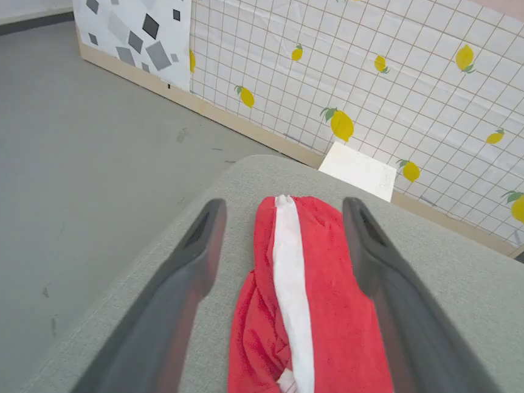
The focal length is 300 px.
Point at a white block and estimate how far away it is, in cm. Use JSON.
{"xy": [358, 172], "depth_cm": 88.0}
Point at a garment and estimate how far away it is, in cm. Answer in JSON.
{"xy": [309, 319], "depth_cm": 24.5}
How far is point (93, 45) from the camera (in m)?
1.187
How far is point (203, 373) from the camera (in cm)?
24.9
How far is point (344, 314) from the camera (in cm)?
25.5
